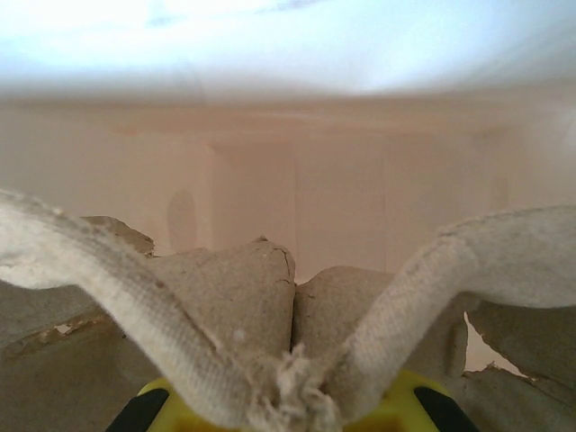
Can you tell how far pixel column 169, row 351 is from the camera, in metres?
0.056 meters
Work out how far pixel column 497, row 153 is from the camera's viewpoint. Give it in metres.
0.261 meters
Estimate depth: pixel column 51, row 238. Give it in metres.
0.064 meters
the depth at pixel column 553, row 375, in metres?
0.098 meters
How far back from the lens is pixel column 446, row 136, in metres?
0.267 meters
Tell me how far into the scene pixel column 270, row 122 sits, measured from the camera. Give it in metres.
0.286 meters
